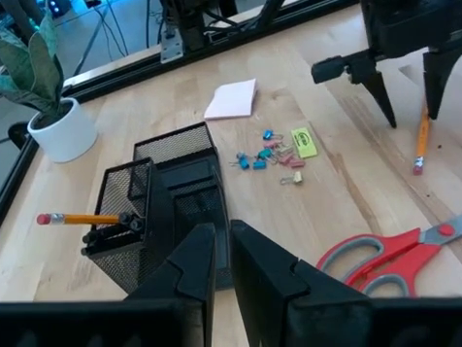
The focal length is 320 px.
Are the gripper fingertips closer than 520 millimeters to the pencil at column 423, row 129?
Options: Yes | No
Yes
Do you know how far the fingertips are from the yellow eraser at column 307, row 149?
Options: 1052 millimeters | 305 millimeters | 566 millimeters
305 millimeters
